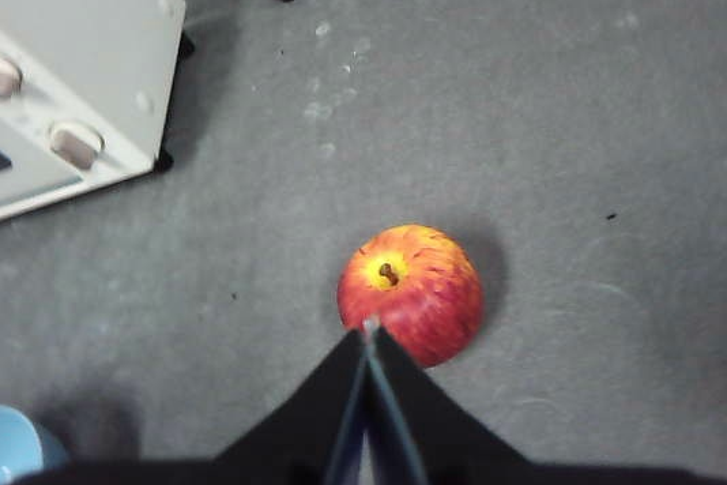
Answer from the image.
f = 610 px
I need the approach-axis distance from the fingertips to the apple at [411, 289]. [cm] Roughly is fine. Answer in JSON.
Answer:
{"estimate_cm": 15}
The apple at [411, 289] - right of the hand or not? Answer in JSON.
Answer:
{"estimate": true}
